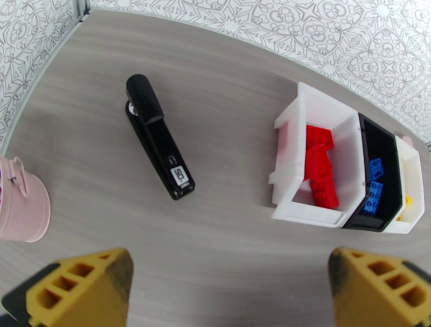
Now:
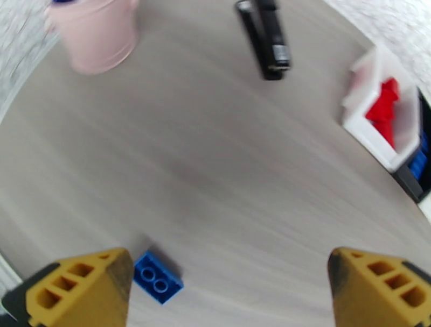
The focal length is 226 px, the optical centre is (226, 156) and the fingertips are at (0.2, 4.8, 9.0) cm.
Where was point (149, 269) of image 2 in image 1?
out of view
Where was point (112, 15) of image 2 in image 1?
[18, 211]
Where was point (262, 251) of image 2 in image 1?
out of view
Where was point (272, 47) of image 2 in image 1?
[169, 170]
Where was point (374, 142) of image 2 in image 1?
[312, 218]
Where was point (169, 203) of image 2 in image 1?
out of view
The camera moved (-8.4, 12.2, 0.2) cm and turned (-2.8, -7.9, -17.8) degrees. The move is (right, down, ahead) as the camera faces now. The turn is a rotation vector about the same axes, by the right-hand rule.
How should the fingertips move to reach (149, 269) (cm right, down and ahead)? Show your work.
Match in image 1: out of view, so can't triangulate
Depth ≈ 17.8 cm
Right of the camera ≈ -7.2 cm
Down from the camera ≈ 10.5 cm
From the fingertips = (right, down, depth) - fingertips = (-7.2, 10.5, 17.8) - (0.2, 4.8, 9.0) = (-7.4, 5.7, 8.8) cm
If I closed now, would that point be between the fingertips? no
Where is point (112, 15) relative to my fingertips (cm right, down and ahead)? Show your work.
Match in image 1: (18, 211)
Lens distortion: too large to triangulate
Depth ≈ 15.4 cm
Right of the camera ≈ -10.6 cm
Down from the camera ≈ -13.1 cm
From the fingertips = (right, down, depth) - fingertips = (-10.6, -13.1, 15.4) - (0.2, 4.8, 9.0) = (-10.8, -17.9, 6.4) cm
If I closed now, would that point be between the fingertips? no
